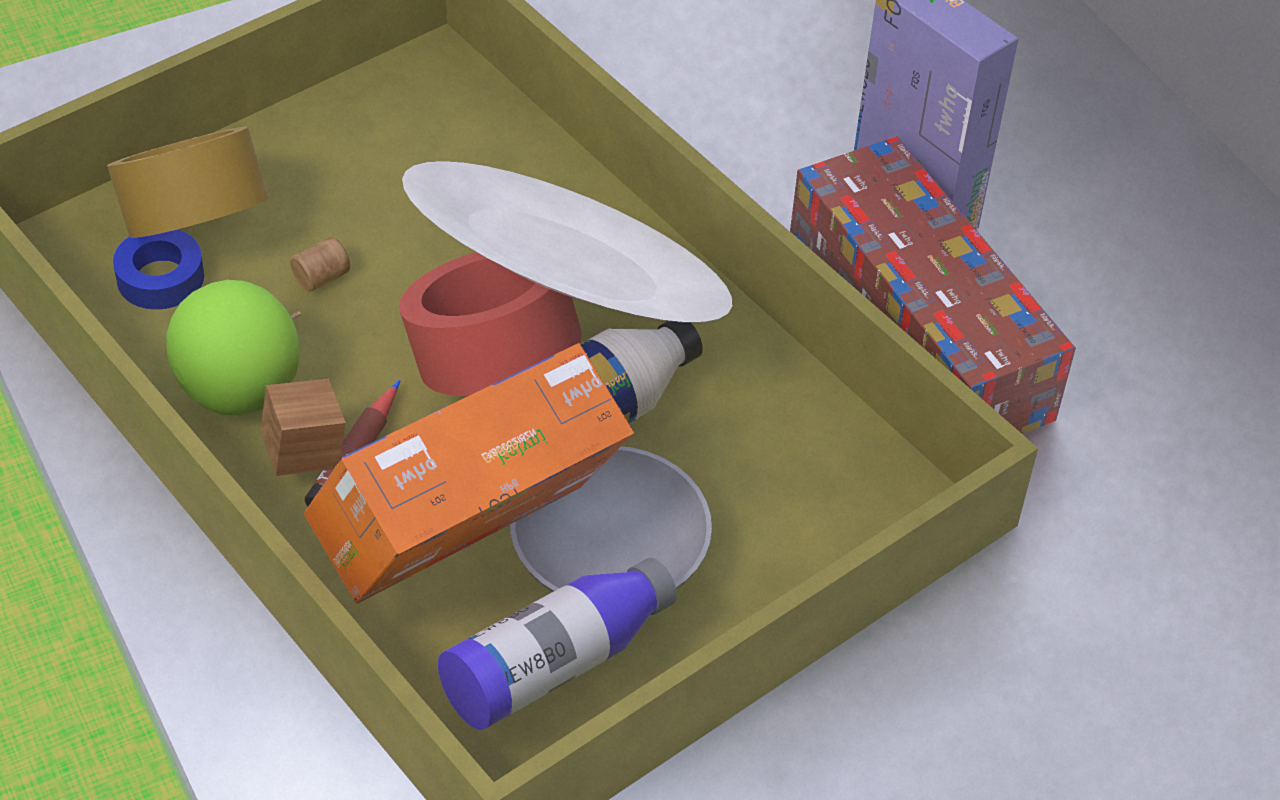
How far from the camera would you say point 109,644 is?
7.332ft

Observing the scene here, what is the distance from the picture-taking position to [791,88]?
5.471 ft

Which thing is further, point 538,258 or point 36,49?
point 36,49

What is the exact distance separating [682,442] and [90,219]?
438mm

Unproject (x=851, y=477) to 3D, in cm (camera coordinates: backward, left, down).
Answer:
(-142.8, -13.2, 4.8)

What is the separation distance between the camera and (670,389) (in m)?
1.470

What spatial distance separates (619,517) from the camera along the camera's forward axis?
1395 mm

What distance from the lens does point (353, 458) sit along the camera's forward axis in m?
1.227

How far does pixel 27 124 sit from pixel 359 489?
0.441 metres

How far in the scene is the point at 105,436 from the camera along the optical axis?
143.0 centimetres

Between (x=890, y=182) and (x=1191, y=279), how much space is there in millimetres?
224

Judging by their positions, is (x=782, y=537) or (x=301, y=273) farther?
(x=301, y=273)

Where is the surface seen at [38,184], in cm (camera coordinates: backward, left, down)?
(-153.4, 40.2, -14.4)

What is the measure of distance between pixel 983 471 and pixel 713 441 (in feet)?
0.608

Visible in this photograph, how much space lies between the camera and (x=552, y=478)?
1.276 metres

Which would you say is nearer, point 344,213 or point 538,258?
point 538,258

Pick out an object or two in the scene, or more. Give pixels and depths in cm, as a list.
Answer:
- box [938,91]: 148.1 cm
- bowl [618,523]: 139.2 cm

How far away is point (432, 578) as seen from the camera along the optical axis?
1.365m
